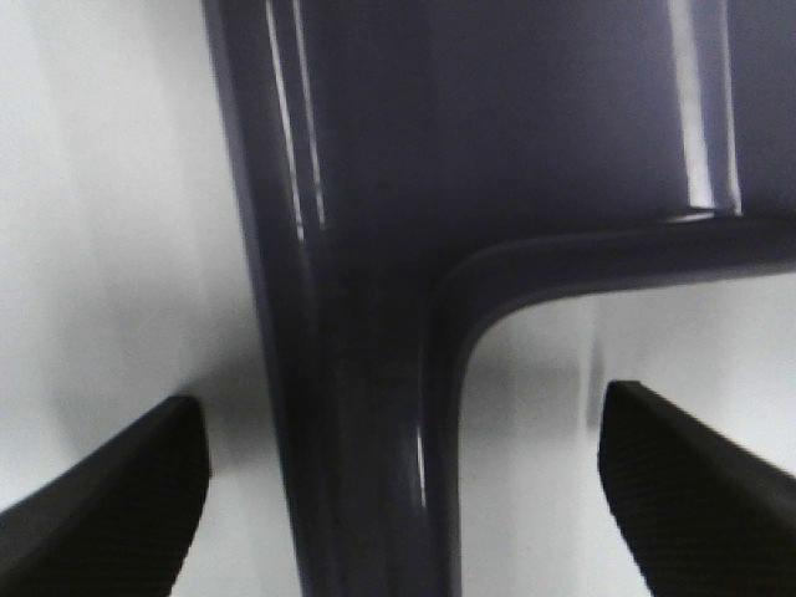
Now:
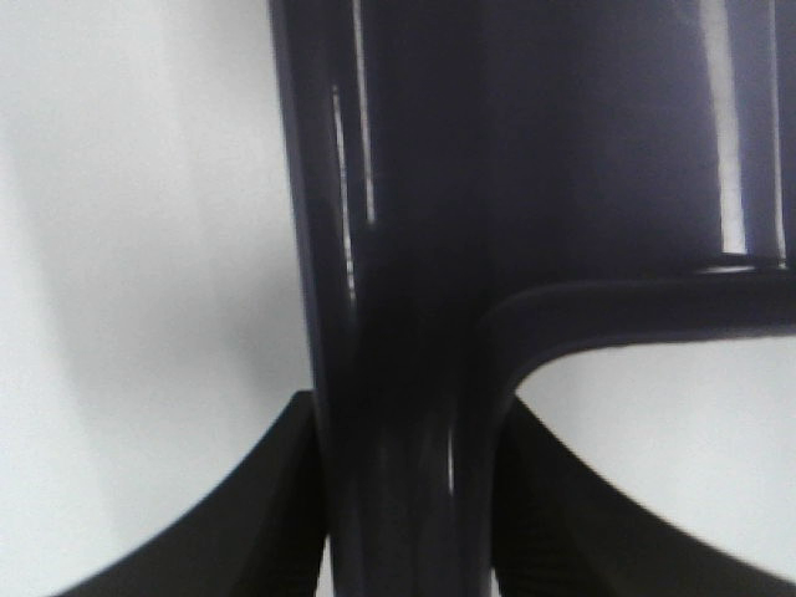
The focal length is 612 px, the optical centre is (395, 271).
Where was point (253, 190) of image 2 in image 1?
[141, 136]
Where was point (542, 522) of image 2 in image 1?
on the gripper
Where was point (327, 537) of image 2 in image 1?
moved
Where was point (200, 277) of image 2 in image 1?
[88, 254]
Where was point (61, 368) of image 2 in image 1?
out of view
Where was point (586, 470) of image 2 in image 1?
on the gripper
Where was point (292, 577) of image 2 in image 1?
on the gripper
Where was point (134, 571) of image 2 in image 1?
on the gripper
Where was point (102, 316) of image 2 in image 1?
out of view
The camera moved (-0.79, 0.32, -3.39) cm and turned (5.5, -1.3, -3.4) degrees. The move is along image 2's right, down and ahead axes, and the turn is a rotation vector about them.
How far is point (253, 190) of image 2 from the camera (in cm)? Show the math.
Match in image 1: (141, 136)
Lens distortion: small
Without the rotation = (141, 136) rotated by (-5.5, 1.3, 3.4) degrees = (168, 183)
Parallax in x = 168 - 253 = -85 px
Pixels from centre = 168 - 395 = -227 px
Depth = (focal length · move right - pixels from centre · move ahead) / parallax = (612 · (-0.79) - (-227) · (-3.39)) / (-85) = (-483.48 - 769.53) / (-85) = -1253.01 / (-85) = 14.7 cm
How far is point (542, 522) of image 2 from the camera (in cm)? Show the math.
Match in image 1: it moves with the camera, so can't triangulate
Estimated depth ≈ 8.0 cm
